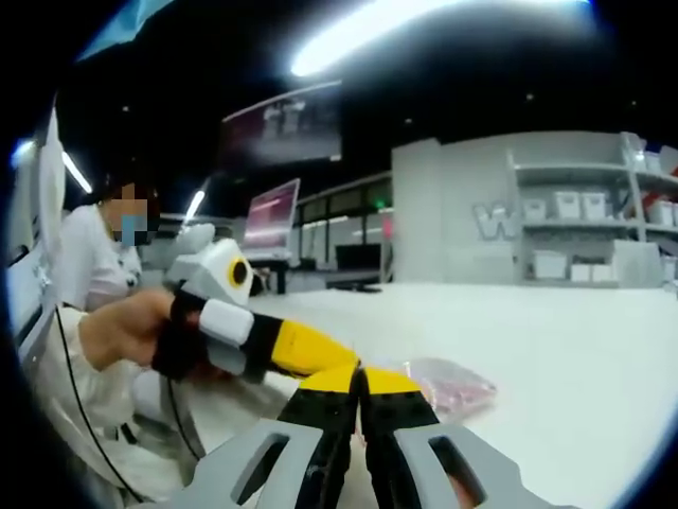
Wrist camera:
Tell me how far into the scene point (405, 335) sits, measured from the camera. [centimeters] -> Approximately 33.3 cm.
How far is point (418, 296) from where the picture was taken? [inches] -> Approximately 28.6 in.
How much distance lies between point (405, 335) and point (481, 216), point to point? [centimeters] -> Approximately 271.3 cm.
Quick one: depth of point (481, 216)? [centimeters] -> Approximately 246.1 cm.
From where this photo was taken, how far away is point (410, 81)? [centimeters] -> Approximately 202.7 cm.
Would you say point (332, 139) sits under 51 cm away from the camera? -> No.
